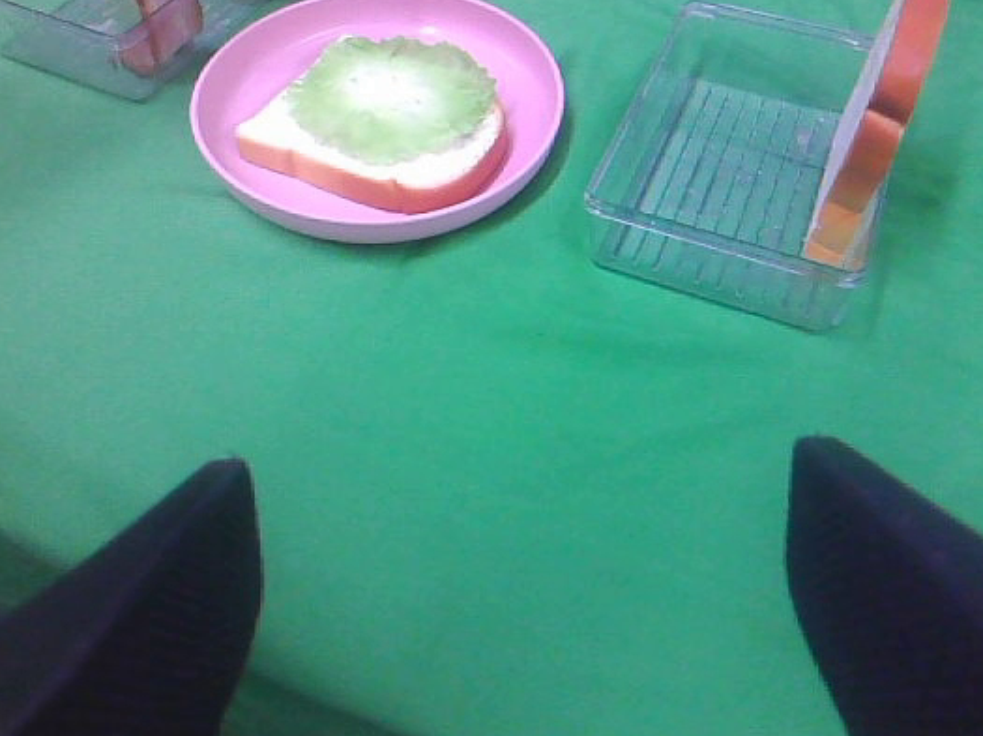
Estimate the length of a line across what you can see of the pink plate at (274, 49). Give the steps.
Real span ≈ 20.1 cm
Endpoints: (191, 115), (560, 115)
Apparent span = 560 - 191 = 369 px
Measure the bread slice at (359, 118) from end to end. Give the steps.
Real span ≈ 13.4 cm
Endpoints: (267, 105), (505, 140)
Apparent span = √((505 - 267)² + (140 - 105)²) = 241 px
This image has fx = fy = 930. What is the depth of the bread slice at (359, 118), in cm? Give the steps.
Distance = focal length × real span / apparent span = 930 × 13.4 / 241 = 51.7 cm
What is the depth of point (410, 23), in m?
0.597
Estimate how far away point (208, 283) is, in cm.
46.7
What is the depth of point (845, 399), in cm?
42.3
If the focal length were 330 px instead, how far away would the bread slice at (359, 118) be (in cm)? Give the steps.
Distance = focal length × real span / apparent span = 330 × 13.4 / 241 = 18.3 cm
